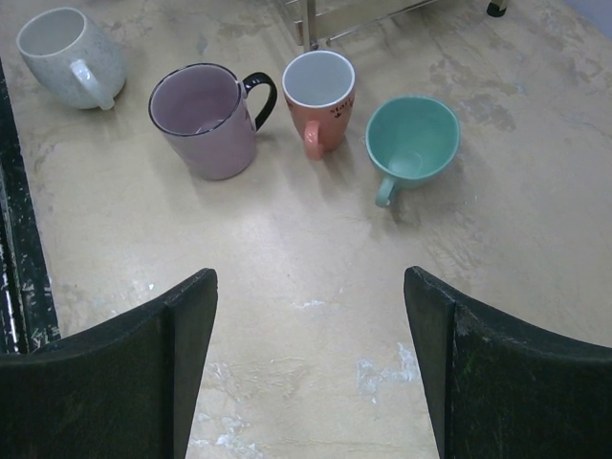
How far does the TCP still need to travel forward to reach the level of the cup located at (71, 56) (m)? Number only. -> 0.316
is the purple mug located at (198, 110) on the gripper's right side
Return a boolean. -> False
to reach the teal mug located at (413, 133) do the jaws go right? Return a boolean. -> True
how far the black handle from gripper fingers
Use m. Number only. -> 0.278
